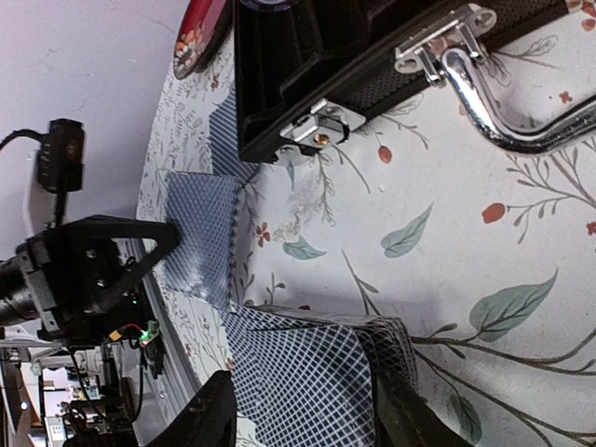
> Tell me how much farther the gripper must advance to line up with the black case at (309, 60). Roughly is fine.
~0.05 m.
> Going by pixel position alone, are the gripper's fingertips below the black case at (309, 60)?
Yes.
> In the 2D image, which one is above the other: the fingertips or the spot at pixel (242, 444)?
The fingertips.
